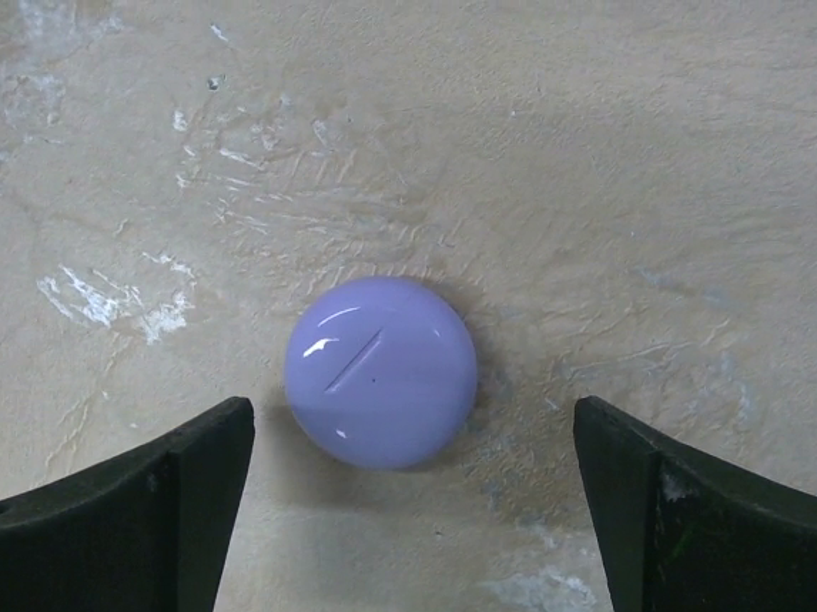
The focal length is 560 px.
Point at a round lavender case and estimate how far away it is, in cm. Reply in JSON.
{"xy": [381, 363], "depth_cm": 13.7}
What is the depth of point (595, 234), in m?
0.15
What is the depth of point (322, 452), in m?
0.16
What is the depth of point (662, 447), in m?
0.10
